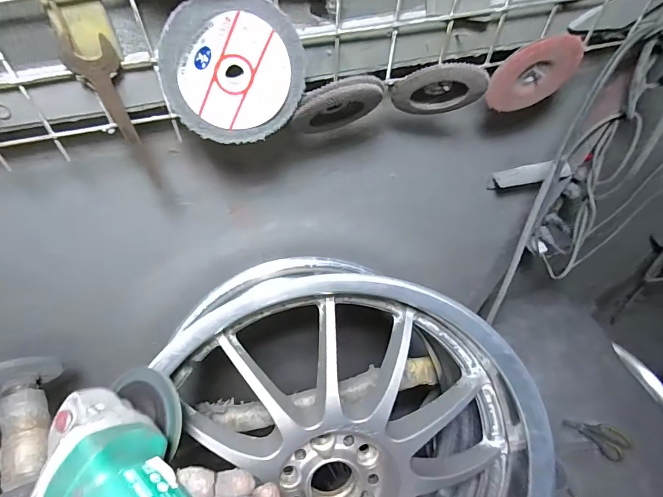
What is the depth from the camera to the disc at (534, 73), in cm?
42.5
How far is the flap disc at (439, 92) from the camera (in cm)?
40.9
